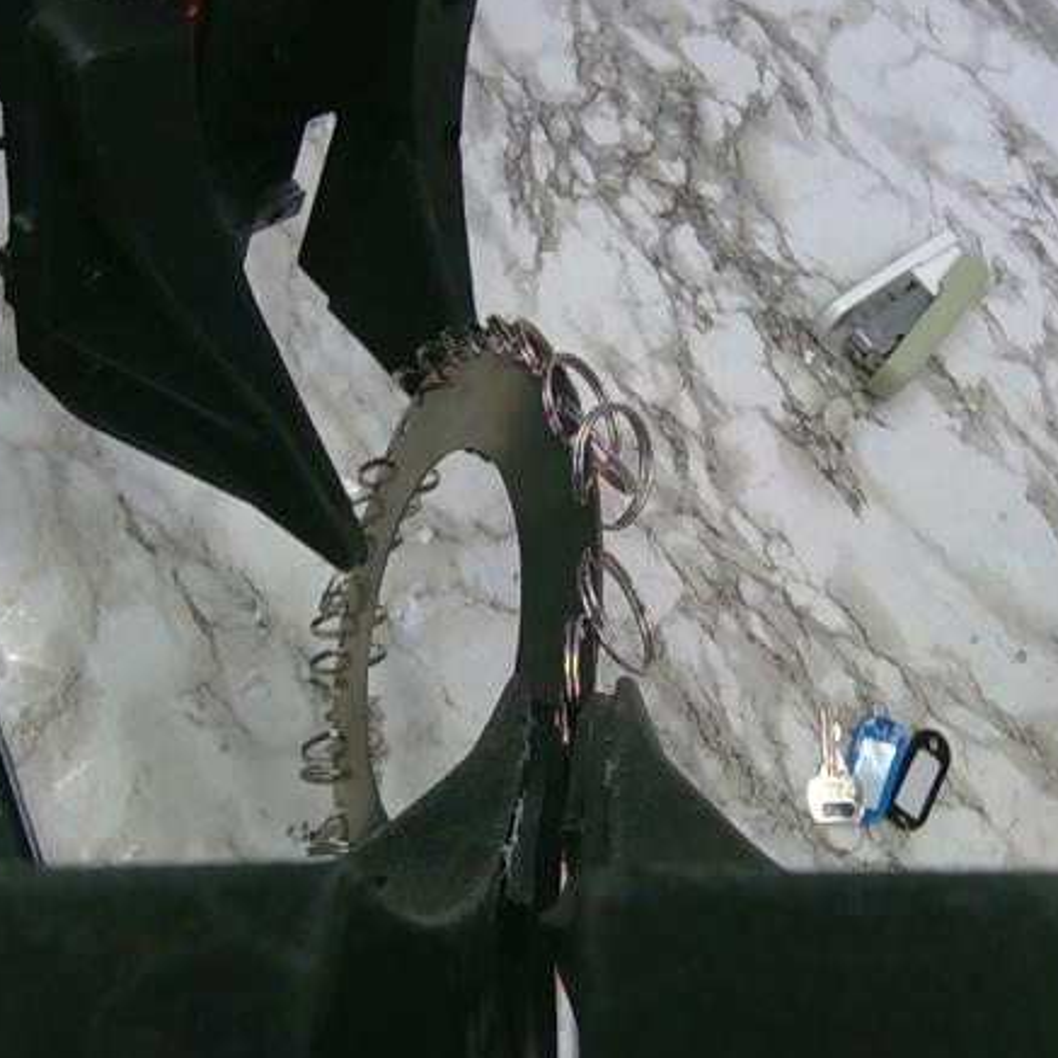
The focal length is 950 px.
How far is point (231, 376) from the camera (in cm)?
19.0
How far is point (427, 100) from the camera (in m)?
0.205
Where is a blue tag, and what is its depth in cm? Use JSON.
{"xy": [880, 737], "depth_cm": 42.3}
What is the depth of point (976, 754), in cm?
43.6
